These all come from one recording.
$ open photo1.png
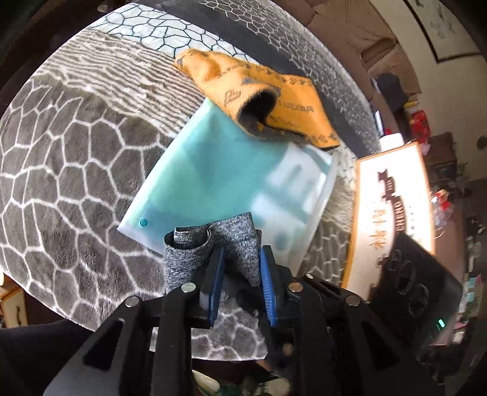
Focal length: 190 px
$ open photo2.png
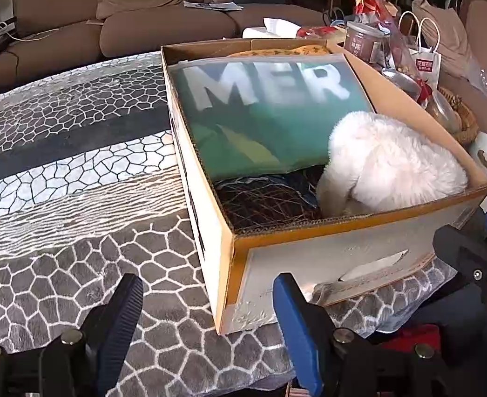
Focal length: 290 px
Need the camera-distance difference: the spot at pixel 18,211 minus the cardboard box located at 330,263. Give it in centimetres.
~13.8 cm.
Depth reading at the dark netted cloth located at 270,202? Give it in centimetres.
~26.8 cm.
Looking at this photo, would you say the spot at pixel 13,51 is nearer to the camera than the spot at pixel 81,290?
No.
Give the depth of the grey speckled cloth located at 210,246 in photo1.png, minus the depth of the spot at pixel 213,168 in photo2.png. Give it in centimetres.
-16.3 cm.
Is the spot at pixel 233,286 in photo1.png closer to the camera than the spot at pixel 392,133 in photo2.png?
Yes.
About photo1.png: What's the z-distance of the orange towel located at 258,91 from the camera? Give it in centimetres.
~10.8 cm.
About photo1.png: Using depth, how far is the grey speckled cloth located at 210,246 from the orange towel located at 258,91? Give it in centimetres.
~10.5 cm.
